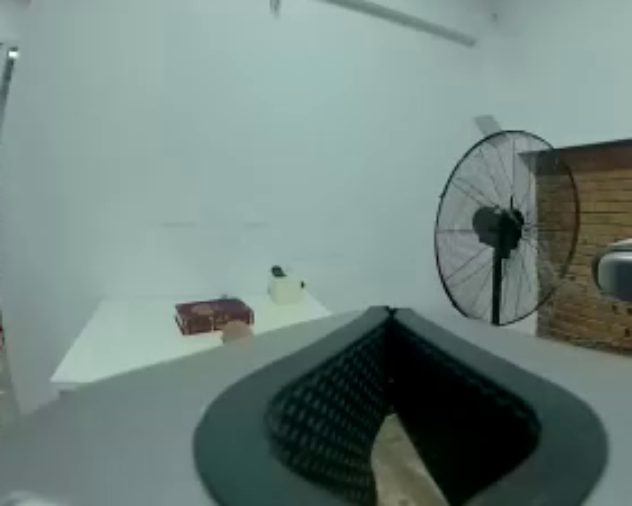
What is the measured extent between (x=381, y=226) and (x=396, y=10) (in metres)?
1.106

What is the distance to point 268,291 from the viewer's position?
4.785 feet

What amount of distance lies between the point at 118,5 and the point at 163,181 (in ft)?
2.370

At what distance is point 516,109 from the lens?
1.565 meters

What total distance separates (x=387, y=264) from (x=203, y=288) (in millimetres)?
833

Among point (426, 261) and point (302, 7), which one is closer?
point (302, 7)

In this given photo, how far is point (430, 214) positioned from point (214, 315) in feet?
3.804

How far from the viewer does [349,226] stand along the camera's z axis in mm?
1544

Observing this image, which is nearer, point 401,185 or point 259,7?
point 259,7

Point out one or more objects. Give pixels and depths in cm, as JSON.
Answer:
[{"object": "table", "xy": [124, 345], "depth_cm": 92.6}]

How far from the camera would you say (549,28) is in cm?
129.3

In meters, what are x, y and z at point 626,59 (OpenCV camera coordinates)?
(1.443, -0.822, 0.992)

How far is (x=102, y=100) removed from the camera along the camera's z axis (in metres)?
1.112

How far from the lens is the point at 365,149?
1.507 meters

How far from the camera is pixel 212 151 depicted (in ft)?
4.230

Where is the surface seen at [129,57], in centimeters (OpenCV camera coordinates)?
(-74.9, -69.0, 110.6)

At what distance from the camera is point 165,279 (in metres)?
1.316
